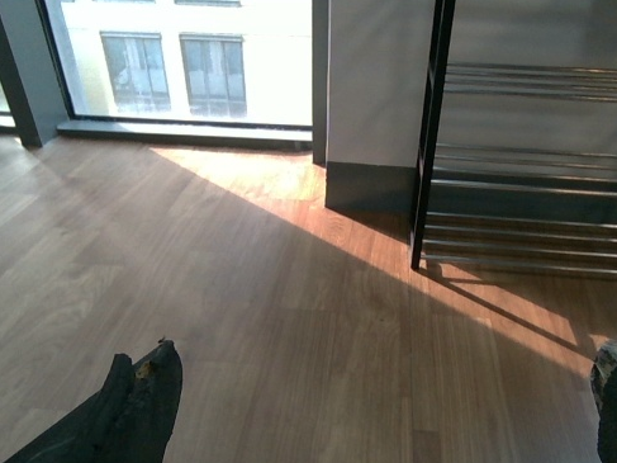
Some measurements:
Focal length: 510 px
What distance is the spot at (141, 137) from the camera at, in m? 1.605 metres
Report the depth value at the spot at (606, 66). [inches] 36.8 inches
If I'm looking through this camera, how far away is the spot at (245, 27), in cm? 154.5 centimetres
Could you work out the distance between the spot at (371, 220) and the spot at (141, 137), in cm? 83.9 centimetres
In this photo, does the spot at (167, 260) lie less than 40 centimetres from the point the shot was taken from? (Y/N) N
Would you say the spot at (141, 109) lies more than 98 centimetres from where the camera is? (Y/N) Y
